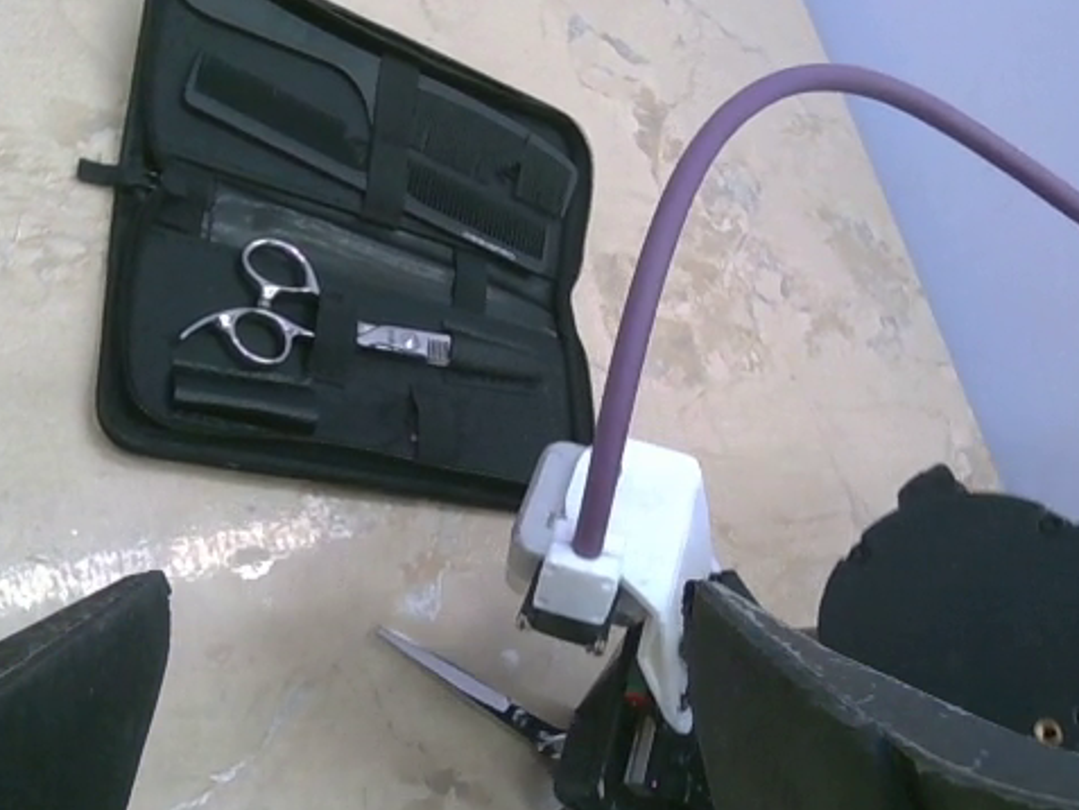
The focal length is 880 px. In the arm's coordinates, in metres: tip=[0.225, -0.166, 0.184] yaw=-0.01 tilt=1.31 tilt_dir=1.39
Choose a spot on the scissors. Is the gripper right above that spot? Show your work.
Scissors: pixel (428, 347)
Going straight down, the gripper lands at: (142, 710)
Offset right in the picture ≈ 0.092 m
Offset up in the picture ≈ 0.155 m
Picture right, in the arm's axes = (cos(yaw), sin(yaw)) = (cos(-0.01), sin(-0.01)) = (1.000, -0.010)
Picture up, in the arm's axes = (-sin(yaw), cos(yaw)) = (0.010, 1.000)
Move = offset right × picture right + offset up × picture up = 0.092 × (1.000, -0.010) + 0.155 × (0.010, 1.000) = (0.094, 0.154) m
Goal = tip + move = (0.225, -0.166) + (0.094, 0.154) = (0.319, -0.012) m
Length of the move = √(0.094² + 0.154²) = 0.180 m
Lined up (within 0.02 m)? 0.180 ≥ 0.02, so no
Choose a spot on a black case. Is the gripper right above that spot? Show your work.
Black case: pixel (288, 121)
Going straight down, the gripper lands at: (142, 710)
Offset right in the picture ≈ 0.017 m
Offset up in the picture ≈ 0.234 m
Picture right, in the arm's axes = (cos(yaw), sin(yaw)) = (cos(-0.01), sin(-0.01)) = (1.000, -0.010)
Picture up, in the arm's axes = (-sin(yaw), cos(yaw)) = (0.010, 1.000)
Move = offset right × picture right + offset up × picture up = 0.017 × (1.000, -0.010) + 0.234 × (0.010, 1.000) = (0.019, 0.234) m
Goal = tip + move = (0.225, -0.166) + (0.019, 0.234) = (0.244, 0.068) m
Length of the move = √(0.019² + 0.234²) = 0.235 m
Lined up (within 0.02 m)? 0.235 ≥ 0.02, so no
